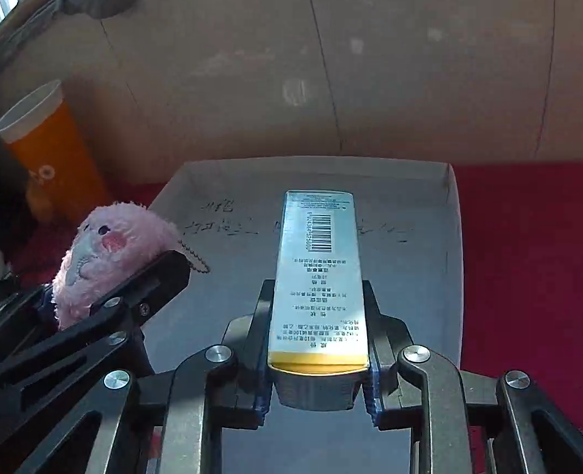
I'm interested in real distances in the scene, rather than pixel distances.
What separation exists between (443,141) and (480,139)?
0.036 metres

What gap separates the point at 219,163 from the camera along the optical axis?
0.304 metres

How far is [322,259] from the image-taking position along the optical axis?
3.82 inches

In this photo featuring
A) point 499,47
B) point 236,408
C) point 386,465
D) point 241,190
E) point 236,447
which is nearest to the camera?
point 236,408

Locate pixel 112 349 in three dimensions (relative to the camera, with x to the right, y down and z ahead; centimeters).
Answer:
(-5.2, 3.3, 8.4)

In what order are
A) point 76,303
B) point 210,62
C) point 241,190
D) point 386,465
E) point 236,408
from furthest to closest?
point 241,190 → point 210,62 → point 386,465 → point 76,303 → point 236,408

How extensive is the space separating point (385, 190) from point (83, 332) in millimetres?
234

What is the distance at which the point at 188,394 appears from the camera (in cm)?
6.6

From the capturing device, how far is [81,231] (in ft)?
0.480

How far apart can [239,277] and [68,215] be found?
232 mm

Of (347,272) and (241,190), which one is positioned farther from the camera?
(241,190)

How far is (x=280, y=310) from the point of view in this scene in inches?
3.36

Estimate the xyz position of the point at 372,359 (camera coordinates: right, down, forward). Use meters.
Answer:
(0.020, 0.031, 0.079)

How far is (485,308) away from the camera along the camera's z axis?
19.3 centimetres

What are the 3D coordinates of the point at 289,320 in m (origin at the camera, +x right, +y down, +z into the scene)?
(-0.001, 0.021, 0.083)

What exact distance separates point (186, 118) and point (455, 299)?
0.926 ft

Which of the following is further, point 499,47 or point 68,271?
point 499,47

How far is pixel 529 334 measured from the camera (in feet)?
0.556

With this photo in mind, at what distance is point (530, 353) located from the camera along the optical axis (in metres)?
0.162

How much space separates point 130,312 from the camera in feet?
0.364

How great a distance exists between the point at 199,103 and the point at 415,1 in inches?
8.25

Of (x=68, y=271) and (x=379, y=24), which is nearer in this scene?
(x=68, y=271)

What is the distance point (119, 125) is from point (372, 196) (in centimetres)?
27.8
